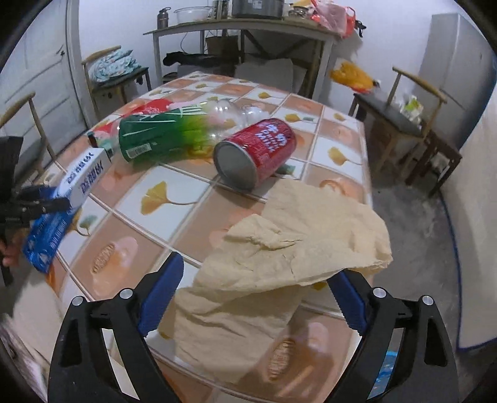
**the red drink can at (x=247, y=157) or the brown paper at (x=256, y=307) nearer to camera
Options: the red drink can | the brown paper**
the brown paper

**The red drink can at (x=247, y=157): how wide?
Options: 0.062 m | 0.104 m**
0.062 m

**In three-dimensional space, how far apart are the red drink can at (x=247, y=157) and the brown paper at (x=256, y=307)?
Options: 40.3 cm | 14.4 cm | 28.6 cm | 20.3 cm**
14.4 cm

